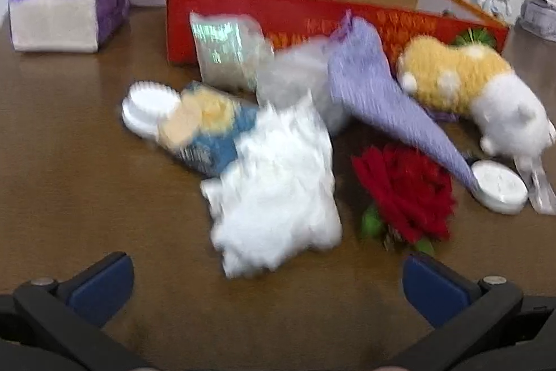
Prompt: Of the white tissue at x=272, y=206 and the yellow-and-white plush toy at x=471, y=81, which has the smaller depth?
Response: The white tissue.

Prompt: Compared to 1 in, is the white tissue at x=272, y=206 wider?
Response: Yes.

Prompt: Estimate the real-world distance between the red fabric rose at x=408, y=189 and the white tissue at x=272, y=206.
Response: 2.6 in.

